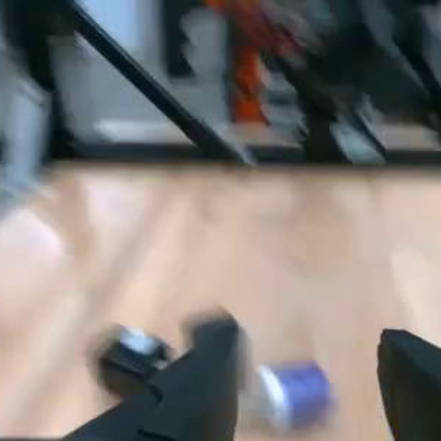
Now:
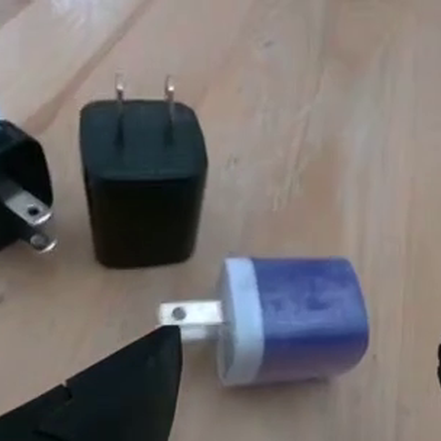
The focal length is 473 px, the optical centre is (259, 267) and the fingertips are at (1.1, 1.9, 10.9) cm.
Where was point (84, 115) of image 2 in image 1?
[184, 323]
